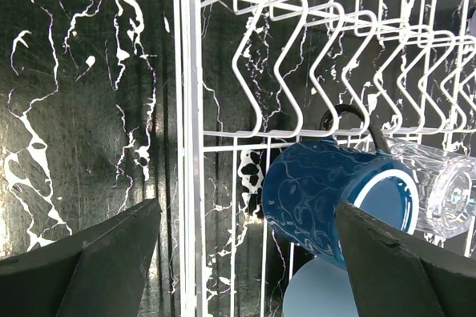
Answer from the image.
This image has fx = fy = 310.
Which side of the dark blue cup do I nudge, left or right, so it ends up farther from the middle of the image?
left
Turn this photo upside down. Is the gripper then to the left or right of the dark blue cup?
right
